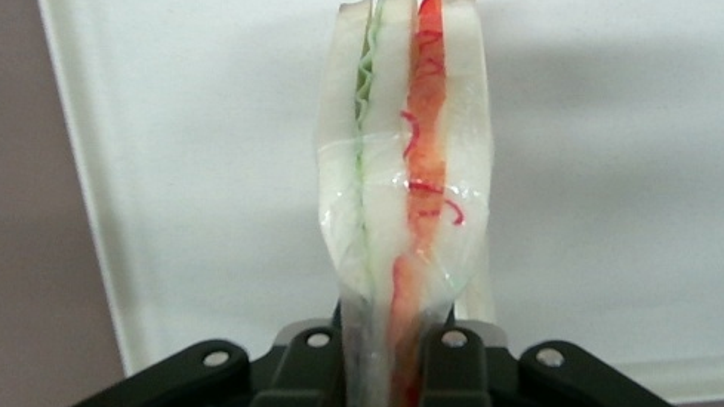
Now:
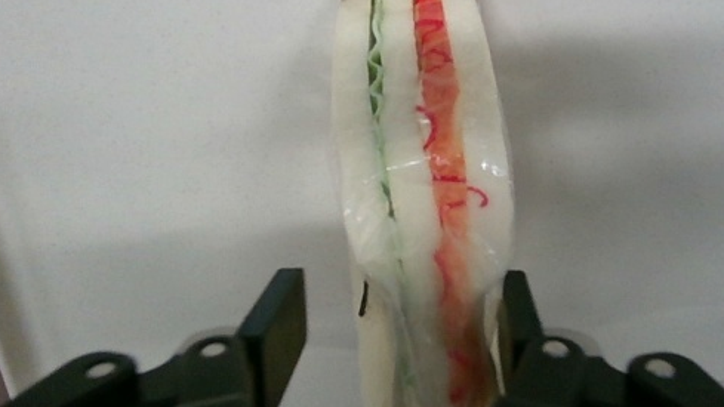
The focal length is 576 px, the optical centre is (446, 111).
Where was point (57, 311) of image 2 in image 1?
[162, 284]
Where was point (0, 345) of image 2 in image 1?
[115, 310]
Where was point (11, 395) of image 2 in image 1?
[121, 352]
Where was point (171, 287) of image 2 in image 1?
[259, 268]
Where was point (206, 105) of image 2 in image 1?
[302, 120]
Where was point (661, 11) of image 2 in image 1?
[671, 59]
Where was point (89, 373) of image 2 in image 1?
on the gripper
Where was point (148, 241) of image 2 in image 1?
[244, 229]
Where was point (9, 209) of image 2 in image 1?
[131, 198]
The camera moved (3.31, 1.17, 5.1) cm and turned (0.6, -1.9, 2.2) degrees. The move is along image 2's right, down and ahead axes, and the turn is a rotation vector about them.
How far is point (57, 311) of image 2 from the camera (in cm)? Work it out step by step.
In image 1: (162, 284)
Lens distortion: small
Without the rotation = (162, 284) rotated by (-0.6, 1.9, -2.2) degrees = (191, 298)
Disparity in x = 191 - 57 = 134 px
Pixels from centre = 191 - 446 = -255 px
Depth = (focal length * move right - pixels from centre * move ahead) / disparity = (576 * 3.31 - (-255) * 5.1) / 134 = (1906.56 - (-1300.5)) / 134 = 3207.06 / 134 = 23.9 cm
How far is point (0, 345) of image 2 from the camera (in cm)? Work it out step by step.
In image 1: (115, 310)
Lens distortion: small
Without the rotation = (115, 310) rotated by (-0.6, 1.9, -2.2) degrees = (147, 325)
Disparity in x = 147 - 0 = 147 px
Pixels from centre = 147 - 446 = -299 px
Depth = (focal length * move right - pixels from centre * move ahead) / disparity = (576 * 3.31 - (-299) * 5.1) / 147 = (1906.56 - (-1524.9)) / 147 = 3431.46 / 147 = 23.3 cm
